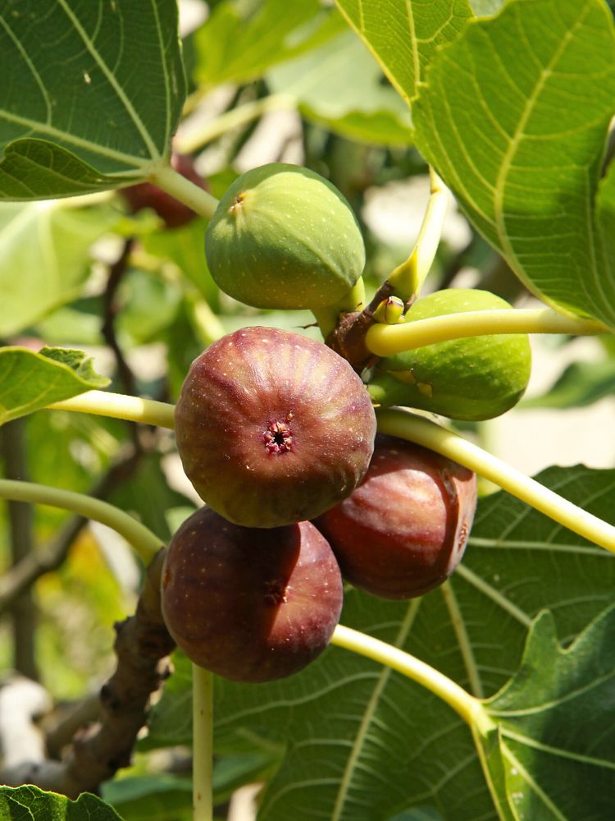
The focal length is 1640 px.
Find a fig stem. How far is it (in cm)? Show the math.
Location: (475, 327)
Endpoints: (365, 339), (601, 323)
Size in pixels = sqrt((601 - 365)^2 + (339 - 323)^2) = 237 px
Physical size ≈ 5.8 cm
Depth = focal length * physical size / size in pixels = 1640 * 5.8 / 237 = 40.1 cm
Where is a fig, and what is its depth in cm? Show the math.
Location: (272, 427)
Endpoints: (193, 361), (351, 491)
Size in pixels = sqrt((351 - 193)^2 + (491 - 361)^2) = 205 px
Physical size ≈ 4.7 cm
Depth = focal length * physical size / size in pixels = 1640 * 4.7 / 205 = 37.6 cm
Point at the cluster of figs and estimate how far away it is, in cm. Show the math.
Location: (313, 442)
Endpoints: (280, 676), (342, 196)
Size in pixels = sqrt((342 - 280)^2 + (676 - 196)^2) = 484 px
Physical size ≈ 12.0 cm
Depth = focal length * physical size / size in pixels = 1640 * 12.0 / 484 = 40.7 cm
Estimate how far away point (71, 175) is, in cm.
45.1
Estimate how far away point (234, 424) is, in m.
0.38
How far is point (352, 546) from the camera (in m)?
0.42
